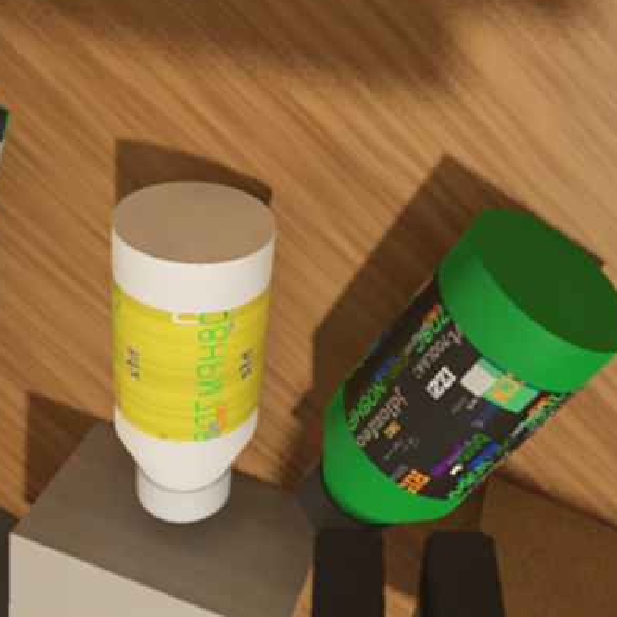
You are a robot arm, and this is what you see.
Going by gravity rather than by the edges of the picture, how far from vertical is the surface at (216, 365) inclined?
Roughly 48°.
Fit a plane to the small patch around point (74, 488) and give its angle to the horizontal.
Roughly 90°.
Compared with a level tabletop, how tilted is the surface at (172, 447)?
Roughly 13°.
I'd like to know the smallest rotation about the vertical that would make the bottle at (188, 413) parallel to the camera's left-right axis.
Roughly 84°.
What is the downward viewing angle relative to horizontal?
Roughly 52°.
